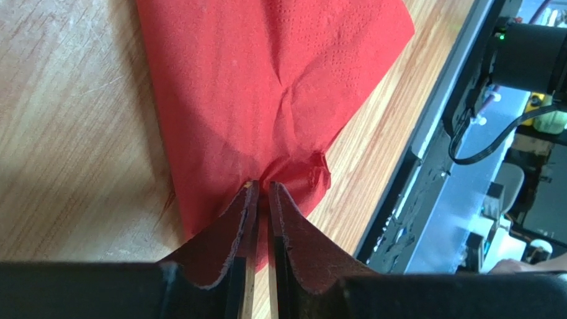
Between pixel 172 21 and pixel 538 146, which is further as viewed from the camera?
pixel 538 146

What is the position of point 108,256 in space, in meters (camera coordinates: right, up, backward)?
(-0.054, -0.030, -0.122)

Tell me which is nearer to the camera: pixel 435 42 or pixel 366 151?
pixel 366 151

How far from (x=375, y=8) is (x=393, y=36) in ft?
0.071

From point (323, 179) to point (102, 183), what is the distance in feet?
0.296

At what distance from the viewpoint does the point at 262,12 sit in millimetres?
132

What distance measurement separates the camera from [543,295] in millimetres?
33

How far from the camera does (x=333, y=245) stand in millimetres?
90

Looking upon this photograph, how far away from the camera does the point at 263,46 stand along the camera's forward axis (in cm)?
13.7

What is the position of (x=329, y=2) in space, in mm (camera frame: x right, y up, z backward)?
(17, 59, -149)

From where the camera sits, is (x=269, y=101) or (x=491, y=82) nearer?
(x=269, y=101)

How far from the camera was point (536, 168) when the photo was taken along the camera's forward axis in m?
4.079

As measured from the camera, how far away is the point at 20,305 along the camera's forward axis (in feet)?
0.100

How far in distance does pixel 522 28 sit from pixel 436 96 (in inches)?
4.73

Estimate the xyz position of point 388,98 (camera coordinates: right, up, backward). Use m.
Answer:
(0.067, 0.039, -0.263)

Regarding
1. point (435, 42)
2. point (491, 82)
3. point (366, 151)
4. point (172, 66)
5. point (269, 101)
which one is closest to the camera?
point (172, 66)

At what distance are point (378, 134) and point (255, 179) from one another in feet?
0.470

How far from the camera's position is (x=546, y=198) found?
155.44 inches

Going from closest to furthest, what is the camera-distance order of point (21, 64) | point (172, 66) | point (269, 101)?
point (21, 64)
point (172, 66)
point (269, 101)

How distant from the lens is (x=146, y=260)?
135mm

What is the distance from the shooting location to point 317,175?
0.549ft

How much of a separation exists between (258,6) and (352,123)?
0.381ft
